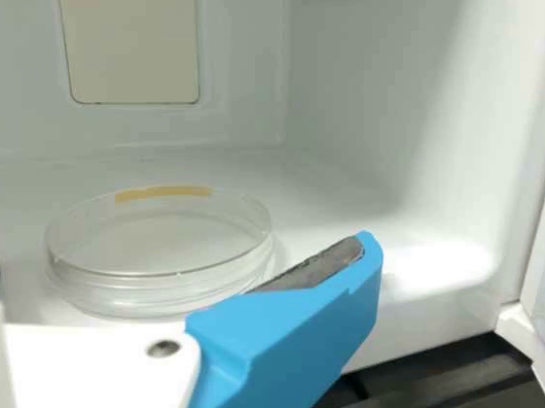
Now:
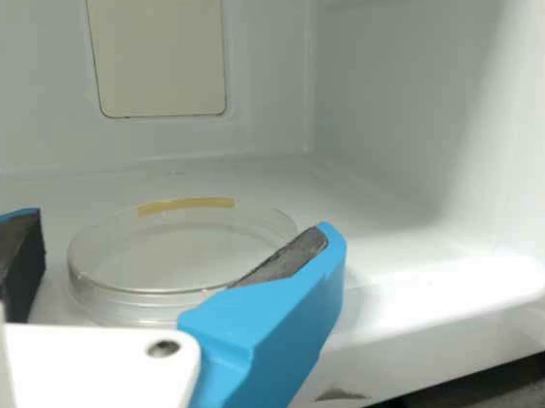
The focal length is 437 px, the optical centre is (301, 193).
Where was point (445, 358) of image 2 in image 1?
[397, 336]
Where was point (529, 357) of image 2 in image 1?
[476, 336]
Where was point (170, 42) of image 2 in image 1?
[144, 30]
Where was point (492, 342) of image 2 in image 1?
[441, 322]
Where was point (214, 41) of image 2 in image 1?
[189, 31]
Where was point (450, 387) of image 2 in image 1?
[402, 362]
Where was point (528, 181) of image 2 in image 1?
[478, 175]
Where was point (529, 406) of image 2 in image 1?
[473, 381]
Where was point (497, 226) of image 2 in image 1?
[451, 217]
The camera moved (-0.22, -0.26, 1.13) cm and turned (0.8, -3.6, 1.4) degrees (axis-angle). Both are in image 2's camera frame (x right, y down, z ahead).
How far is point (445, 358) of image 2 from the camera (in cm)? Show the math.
Same point in image 1: (397, 336)
Lens distortion: small
Without the rotation = (397, 336) rotated by (-0.8, 3.6, -1.4) degrees = (430, 342)
Shift in y = 342 - 358 = -16 px
Pixels from centre = 342 - 193 = 149 px
Depth = (focal length * move down - pixels from centre * move ahead) / shift = (437 * (-0.26) - 149 * 1.13) / (-16) = (-113.62 - 168.37) / (-16) = -281.99 / (-16) = 17.6 cm
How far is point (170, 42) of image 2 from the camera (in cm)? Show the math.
Same point in image 1: (144, 30)
Lens distortion: small
Without the rotation = (144, 30) rotated by (-0.8, 3.6, -1.4) degrees = (171, 44)
Shift in y = 44 - 42 = 2 px, too small to triangulate
Estimated depth ~ 36.2 cm
